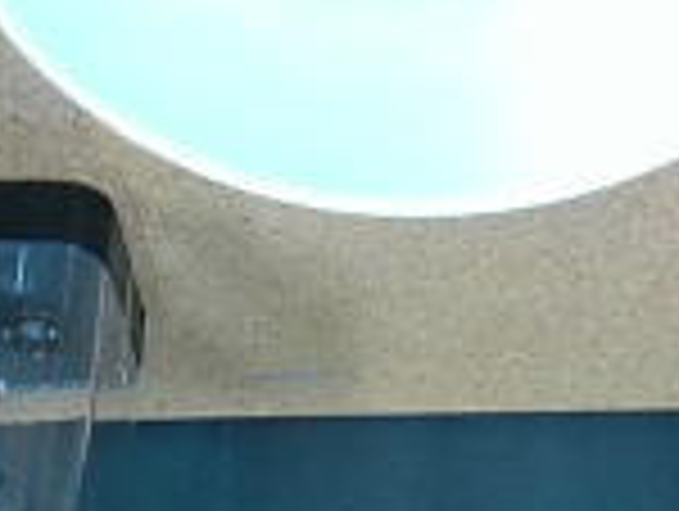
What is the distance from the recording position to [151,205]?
0.576 metres

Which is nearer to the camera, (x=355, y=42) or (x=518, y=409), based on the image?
(x=355, y=42)

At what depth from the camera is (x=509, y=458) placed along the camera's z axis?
713mm

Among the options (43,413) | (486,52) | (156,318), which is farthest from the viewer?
(156,318)

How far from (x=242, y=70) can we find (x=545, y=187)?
0.102 feet

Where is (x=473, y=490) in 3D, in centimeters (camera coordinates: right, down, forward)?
(6.9, 12.1, 70.5)

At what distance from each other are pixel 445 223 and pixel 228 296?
0.112 meters

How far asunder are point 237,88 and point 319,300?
1.652ft

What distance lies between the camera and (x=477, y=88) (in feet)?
0.453

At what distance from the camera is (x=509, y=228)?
585mm

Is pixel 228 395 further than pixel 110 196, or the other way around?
pixel 228 395

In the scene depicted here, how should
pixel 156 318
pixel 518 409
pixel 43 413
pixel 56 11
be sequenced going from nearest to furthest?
pixel 56 11 < pixel 43 413 < pixel 156 318 < pixel 518 409

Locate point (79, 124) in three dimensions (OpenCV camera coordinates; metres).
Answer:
(-0.098, -0.049, 0.534)

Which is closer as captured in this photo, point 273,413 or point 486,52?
point 486,52

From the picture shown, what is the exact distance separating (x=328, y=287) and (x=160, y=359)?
4.17 inches

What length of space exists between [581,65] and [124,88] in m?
0.044

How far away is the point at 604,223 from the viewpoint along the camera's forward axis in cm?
58.3

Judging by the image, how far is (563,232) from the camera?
58.8 cm

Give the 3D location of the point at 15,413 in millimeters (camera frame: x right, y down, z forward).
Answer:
(-121, 59, 523)

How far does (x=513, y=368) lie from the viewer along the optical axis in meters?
0.685

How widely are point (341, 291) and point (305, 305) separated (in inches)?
0.80

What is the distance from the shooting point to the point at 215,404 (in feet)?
2.362

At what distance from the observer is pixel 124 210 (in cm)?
57.8
